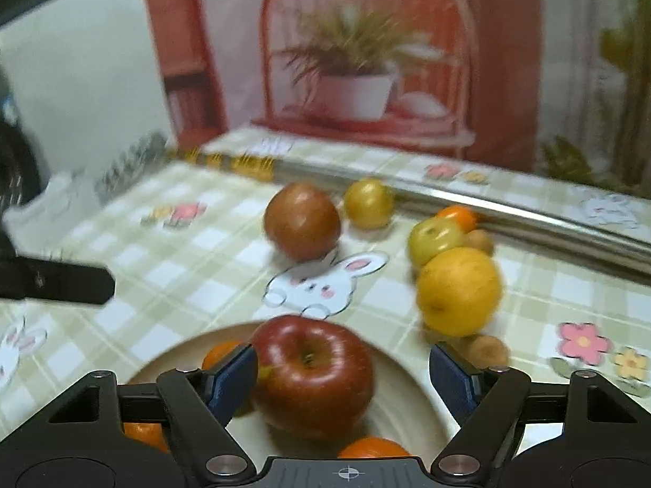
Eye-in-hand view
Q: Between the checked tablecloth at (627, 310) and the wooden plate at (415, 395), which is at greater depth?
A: The checked tablecloth.
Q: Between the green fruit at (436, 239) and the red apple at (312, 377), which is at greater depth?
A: The green fruit.
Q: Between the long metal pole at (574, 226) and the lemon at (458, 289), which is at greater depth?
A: The long metal pole.
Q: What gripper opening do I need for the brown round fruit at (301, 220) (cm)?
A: ~5.9 cm.
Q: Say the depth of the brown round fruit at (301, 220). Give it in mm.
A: ~306 mm.
